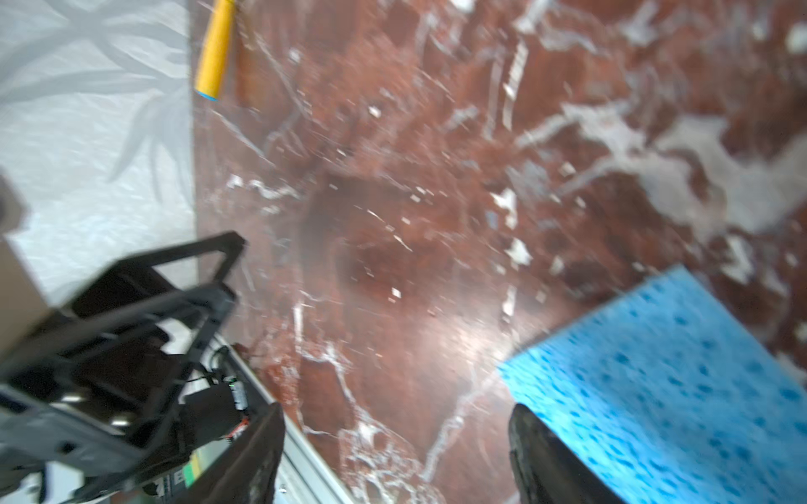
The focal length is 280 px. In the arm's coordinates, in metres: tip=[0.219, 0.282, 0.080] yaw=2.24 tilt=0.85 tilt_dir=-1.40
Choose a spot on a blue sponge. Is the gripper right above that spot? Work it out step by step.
Blue sponge: at (660, 391)
Where the gripper would land: (490, 347)
Error right in the image ~ 0.063 m
Error up in the image ~ 0.006 m, after correcting for the viewing angle (in raw pixels, the point is below the landing spot)
Image right, in the arm's axes = (cos(yaw), sin(yaw)) = (cos(2.24), sin(2.24)) = (-0.620, 0.784)
Image up, in the arm's axes = (-sin(yaw), cos(yaw)) = (-0.784, -0.620)
Move = error right * image right + error up * image up = 0.063 * (-0.620, 0.784) + 0.006 * (-0.784, -0.620) = (-0.044, 0.046) m
Goal = tip + move = (0.219, 0.282) + (-0.044, 0.046) = (0.175, 0.328) m
Length of the move = sqrt((-0.044)**2 + 0.046**2) = 0.064 m
Lined up (within 0.02 m)? 0.064 >= 0.02, so no
